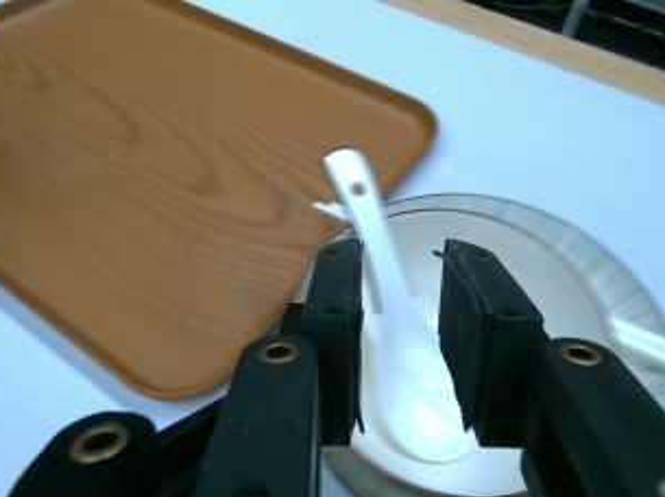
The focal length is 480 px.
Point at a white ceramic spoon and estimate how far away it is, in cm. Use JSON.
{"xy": [417, 406], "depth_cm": 19.7}
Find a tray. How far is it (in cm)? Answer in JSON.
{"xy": [118, 140], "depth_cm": 32.2}
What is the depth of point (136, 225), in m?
0.280
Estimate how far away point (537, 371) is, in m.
0.071
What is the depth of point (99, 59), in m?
0.374
